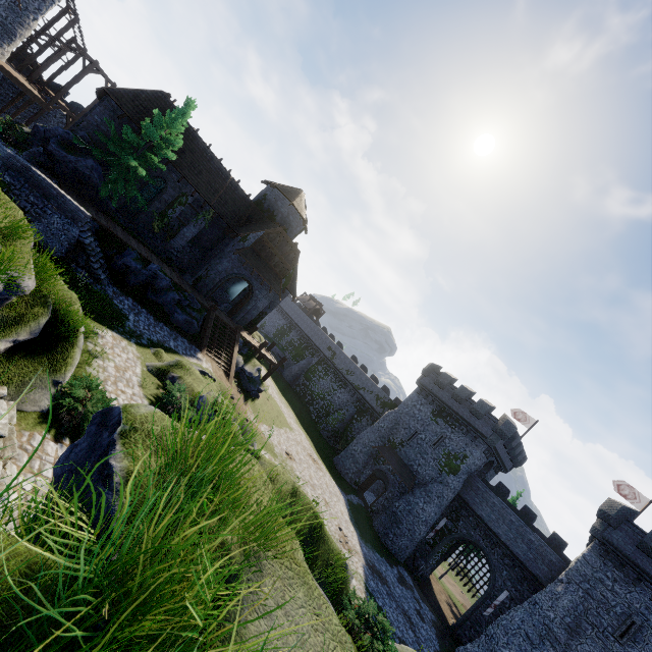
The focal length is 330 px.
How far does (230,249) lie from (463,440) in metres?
29.5

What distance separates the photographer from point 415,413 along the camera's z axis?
125 ft

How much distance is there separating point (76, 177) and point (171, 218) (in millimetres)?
7015

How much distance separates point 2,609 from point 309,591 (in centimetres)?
220

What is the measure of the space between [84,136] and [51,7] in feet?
63.3

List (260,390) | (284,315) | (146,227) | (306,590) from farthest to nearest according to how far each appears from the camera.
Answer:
(284,315)
(260,390)
(146,227)
(306,590)

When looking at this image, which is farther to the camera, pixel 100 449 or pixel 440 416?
pixel 440 416

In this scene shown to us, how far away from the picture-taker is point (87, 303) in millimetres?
15492

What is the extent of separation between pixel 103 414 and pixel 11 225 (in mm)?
6133

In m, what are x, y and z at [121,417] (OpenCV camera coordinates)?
(-1.78, 0.80, 2.85)

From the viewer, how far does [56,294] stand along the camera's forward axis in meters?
8.77

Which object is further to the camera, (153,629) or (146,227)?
(146,227)

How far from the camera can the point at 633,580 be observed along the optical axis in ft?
75.4

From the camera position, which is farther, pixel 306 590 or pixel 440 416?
pixel 440 416

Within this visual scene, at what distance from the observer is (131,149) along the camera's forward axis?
2156cm

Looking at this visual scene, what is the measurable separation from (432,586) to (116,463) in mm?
43300

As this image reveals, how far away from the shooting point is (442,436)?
35031 mm

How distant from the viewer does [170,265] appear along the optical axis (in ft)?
90.4

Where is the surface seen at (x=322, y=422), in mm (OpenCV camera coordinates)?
(-498, 13446, 45531)

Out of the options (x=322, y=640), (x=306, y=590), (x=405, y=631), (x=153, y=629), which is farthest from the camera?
(x=405, y=631)

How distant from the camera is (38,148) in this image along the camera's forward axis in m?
20.9

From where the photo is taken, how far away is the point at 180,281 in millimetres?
25125

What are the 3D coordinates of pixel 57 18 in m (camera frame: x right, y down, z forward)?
(-27.20, -31.12, 33.03)
